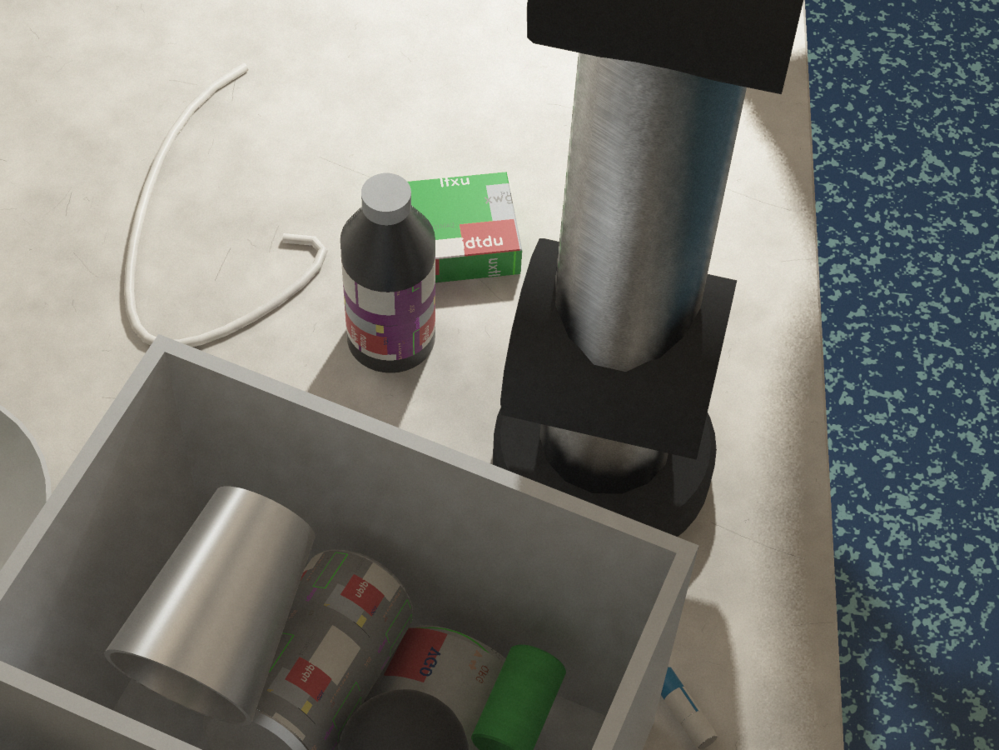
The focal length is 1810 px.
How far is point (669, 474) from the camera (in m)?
1.120
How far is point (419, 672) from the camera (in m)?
0.983
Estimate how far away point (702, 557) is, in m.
1.129
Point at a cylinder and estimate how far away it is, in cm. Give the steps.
Position in the image: (519, 700)
Edge pixels: (491, 691), (547, 715)
Apparent span = √((547 − 491)² + (715 − 691)²) = 61 px
Real span ≈ 3.2 cm
Depth = focal length × real span / apparent span = 1810 × 3.2 / 61 = 95.0 cm
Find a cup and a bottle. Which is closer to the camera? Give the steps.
Cup: at (218, 607), depth ≈ 86.4 cm
Bottle: at (389, 277), depth ≈ 111.1 cm
Comparison: 86.4 < 111.1
Closer: cup
